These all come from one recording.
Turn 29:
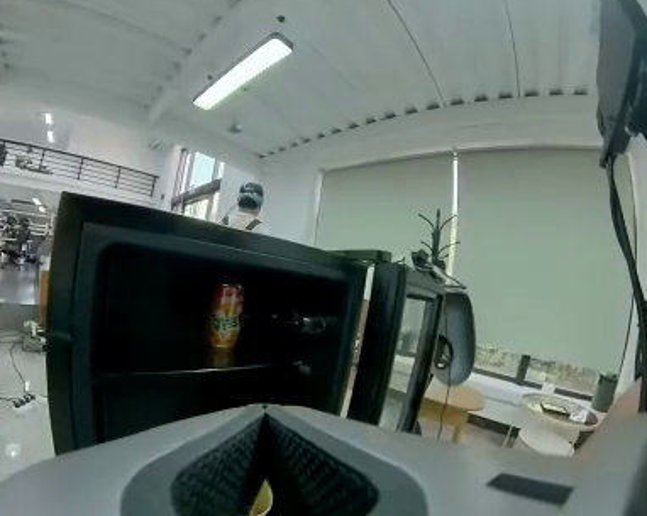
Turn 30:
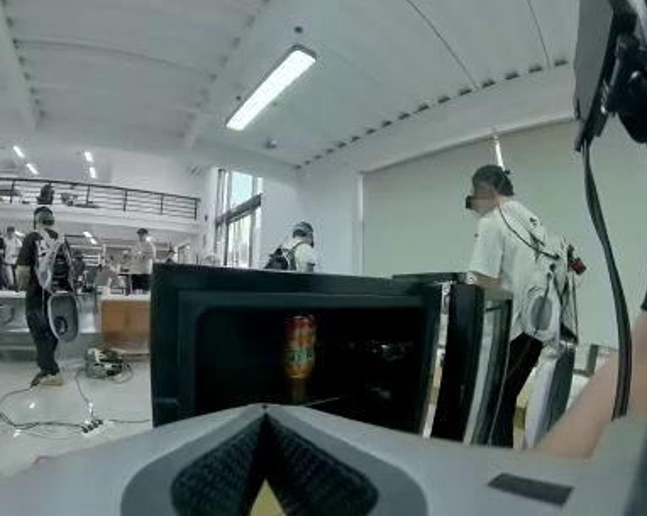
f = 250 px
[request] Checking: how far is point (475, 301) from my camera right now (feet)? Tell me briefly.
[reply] The range from the camera to point (475, 301) is 1.0 ft.
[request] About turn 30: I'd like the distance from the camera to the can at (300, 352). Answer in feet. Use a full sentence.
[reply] The camera is separated from the can at (300, 352) by 1.3 ft.
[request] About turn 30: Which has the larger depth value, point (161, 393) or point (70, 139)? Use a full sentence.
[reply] Of the two, point (161, 393) and point (70, 139), the farther is point (70, 139).
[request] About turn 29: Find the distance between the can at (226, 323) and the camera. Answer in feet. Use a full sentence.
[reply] The image puts the can at (226, 323) at a depth of 1.2 ft.
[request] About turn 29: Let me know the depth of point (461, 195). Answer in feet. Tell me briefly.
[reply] The camera's distance to point (461, 195) comes out to 8.4 ft.
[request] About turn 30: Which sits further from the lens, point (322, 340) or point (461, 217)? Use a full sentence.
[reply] Of point (461, 217) and point (322, 340), the more distant from the viewpoint is point (461, 217).
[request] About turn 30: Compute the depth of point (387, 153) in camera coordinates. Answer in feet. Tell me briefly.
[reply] Point (387, 153) has a depth from the camera of 9.9 ft.
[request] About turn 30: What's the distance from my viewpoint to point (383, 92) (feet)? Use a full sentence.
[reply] From where the picture was taken, point (383, 92) is about 7.7 ft away.
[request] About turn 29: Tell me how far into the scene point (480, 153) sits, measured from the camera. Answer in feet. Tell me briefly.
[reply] Point (480, 153) lies at roughly 8.2 ft from the camera.
